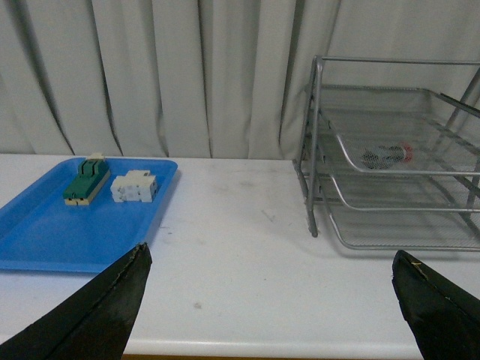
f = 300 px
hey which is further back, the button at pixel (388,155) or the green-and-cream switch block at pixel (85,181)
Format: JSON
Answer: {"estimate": "green-and-cream switch block"}
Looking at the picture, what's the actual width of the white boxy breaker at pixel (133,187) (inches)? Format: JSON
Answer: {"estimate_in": 3.3}
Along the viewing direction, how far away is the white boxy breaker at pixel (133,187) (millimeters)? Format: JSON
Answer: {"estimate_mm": 568}
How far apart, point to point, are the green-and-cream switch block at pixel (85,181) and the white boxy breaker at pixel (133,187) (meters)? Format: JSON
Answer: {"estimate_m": 0.106}
